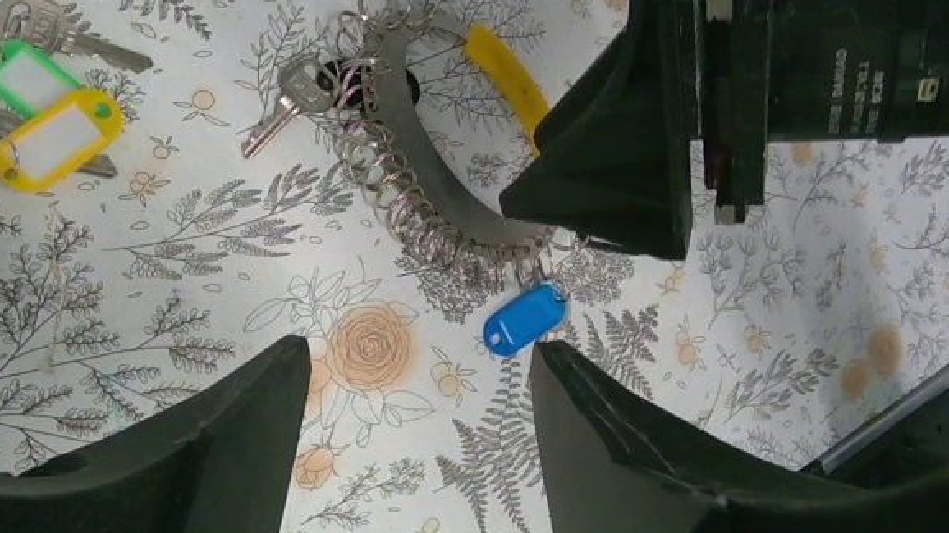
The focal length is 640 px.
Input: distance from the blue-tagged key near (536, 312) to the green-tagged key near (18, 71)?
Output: 0.240 m.
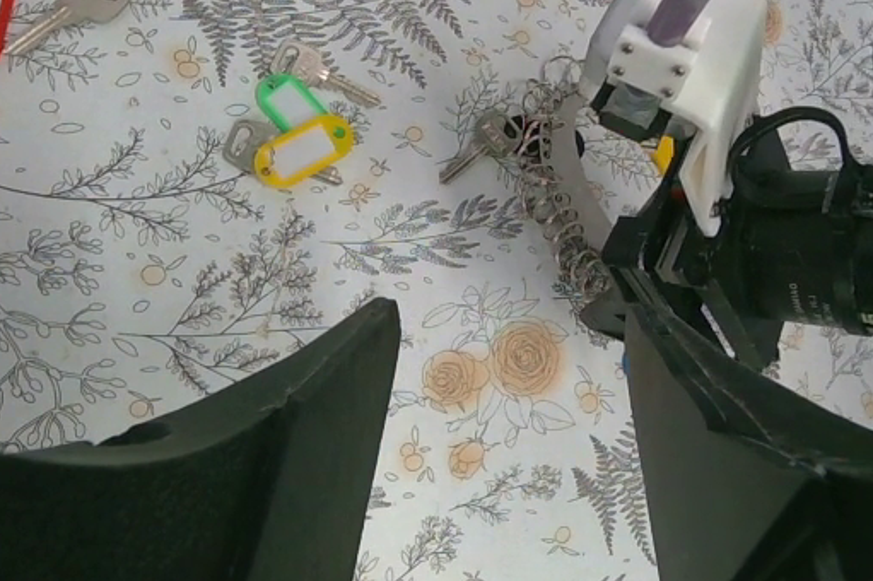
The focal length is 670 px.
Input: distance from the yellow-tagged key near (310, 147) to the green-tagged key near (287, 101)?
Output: 0.024 m.
